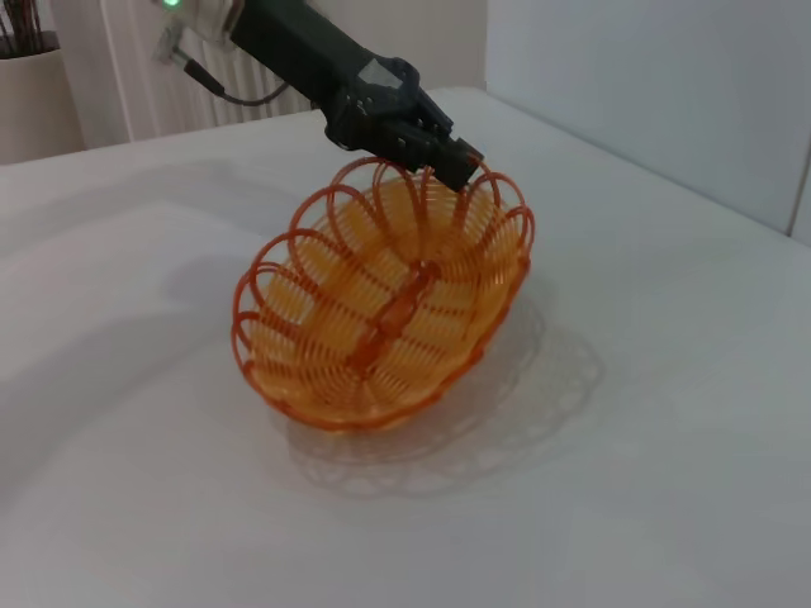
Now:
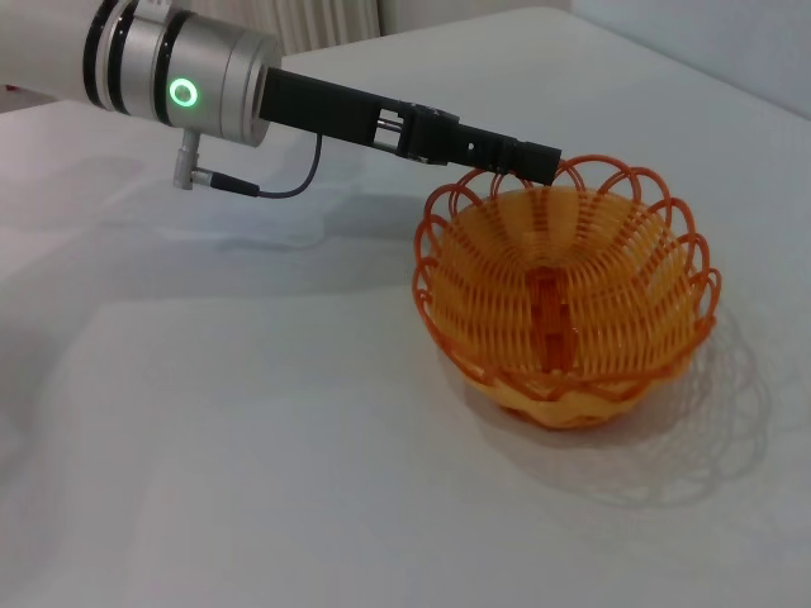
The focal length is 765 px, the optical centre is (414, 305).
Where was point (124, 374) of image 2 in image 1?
[57, 433]
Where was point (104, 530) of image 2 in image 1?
[38, 583]
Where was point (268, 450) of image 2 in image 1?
[199, 502]
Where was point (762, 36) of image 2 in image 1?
[655, 116]
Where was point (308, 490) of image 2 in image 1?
[239, 539]
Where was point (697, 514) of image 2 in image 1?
[597, 547]
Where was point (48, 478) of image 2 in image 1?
out of view
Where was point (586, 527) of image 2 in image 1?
[498, 562]
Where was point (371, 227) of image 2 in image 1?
hidden
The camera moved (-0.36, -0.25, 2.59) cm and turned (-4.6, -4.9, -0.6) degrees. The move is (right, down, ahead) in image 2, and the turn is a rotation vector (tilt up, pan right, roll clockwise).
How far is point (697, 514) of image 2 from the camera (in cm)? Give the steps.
In image 1: (597, 547)
Lens distortion: small
With the camera's turn undone = (597, 547) rotated by (4.6, 4.9, 0.6) degrees = (661, 488)
Shift in x = 661 - 697 = -36 px
Pixels from centre = 661 - 414 = 247 px
Depth = (focal length * move right - pixels from centre * move ahead) / shift = (765 * (-0.36) - 247 * 2.59) / (-36) = (-275.4 - 639.73) / (-36) = -915.13 / (-36) = 25.4 cm
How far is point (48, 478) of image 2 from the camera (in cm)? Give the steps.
In image 1: out of view, so can't triangulate
Depth by eye ~ 29.5 cm
